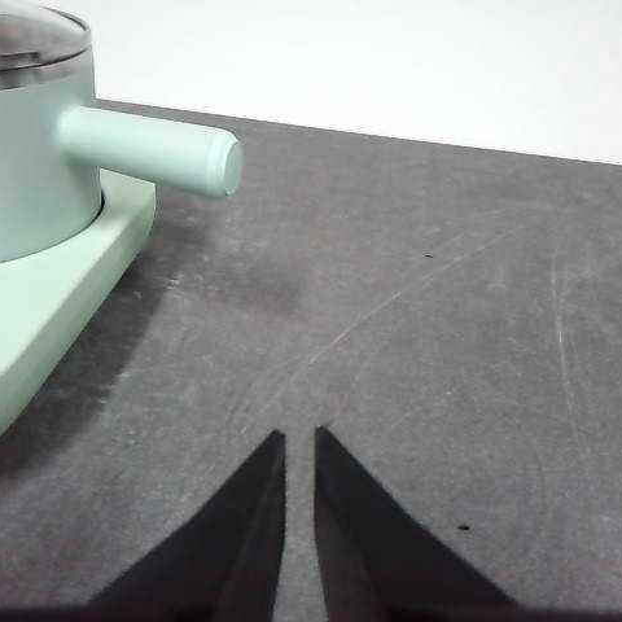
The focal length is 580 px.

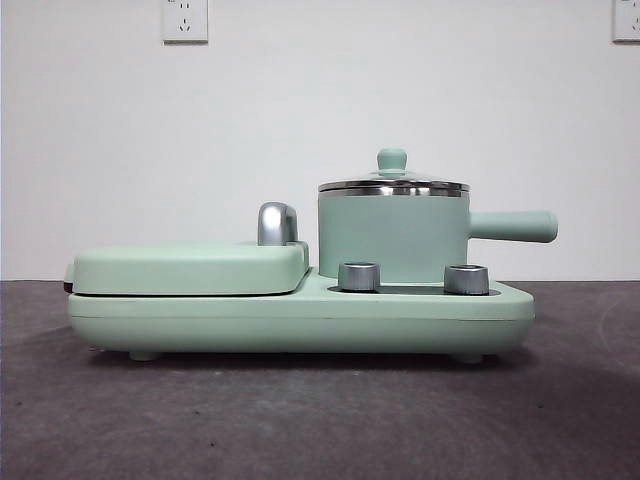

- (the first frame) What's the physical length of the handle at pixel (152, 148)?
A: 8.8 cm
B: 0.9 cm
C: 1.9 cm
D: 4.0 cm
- A
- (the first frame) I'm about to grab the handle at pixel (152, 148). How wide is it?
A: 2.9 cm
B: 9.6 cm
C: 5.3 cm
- A
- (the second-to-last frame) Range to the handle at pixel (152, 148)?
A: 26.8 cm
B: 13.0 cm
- A
